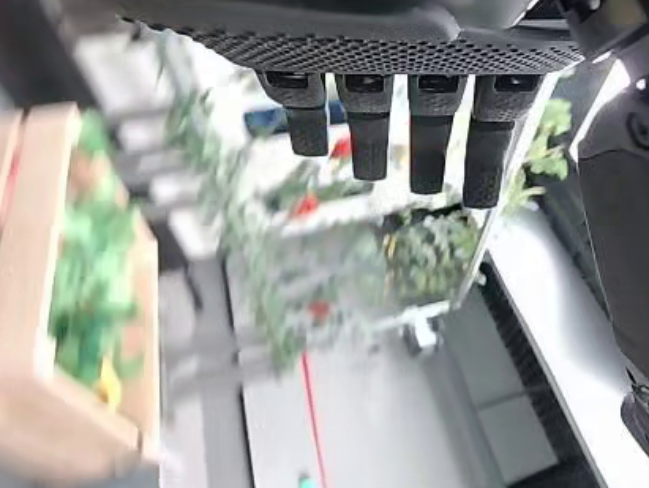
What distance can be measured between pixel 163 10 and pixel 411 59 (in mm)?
46

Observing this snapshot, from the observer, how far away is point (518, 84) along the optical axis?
11.6 centimetres

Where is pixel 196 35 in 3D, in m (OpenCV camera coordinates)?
(-0.018, -0.029, 0.069)

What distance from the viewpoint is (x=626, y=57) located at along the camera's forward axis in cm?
5.8

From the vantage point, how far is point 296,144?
16.6 cm

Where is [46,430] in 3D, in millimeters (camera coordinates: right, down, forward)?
(-259, 175, 512)

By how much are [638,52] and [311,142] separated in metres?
0.117

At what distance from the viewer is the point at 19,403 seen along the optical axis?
45.4cm

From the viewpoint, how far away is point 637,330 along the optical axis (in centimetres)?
7.9

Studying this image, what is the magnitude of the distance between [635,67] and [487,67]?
0.038 metres

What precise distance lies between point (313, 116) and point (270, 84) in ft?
0.081

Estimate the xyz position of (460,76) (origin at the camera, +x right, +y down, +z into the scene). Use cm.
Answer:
(3.6, -4.4, 12.1)

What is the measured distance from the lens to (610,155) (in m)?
0.067

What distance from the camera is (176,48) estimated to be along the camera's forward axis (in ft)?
3.631

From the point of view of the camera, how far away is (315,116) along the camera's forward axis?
0.150m

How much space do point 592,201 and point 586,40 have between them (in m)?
0.028

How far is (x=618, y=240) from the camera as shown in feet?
0.241
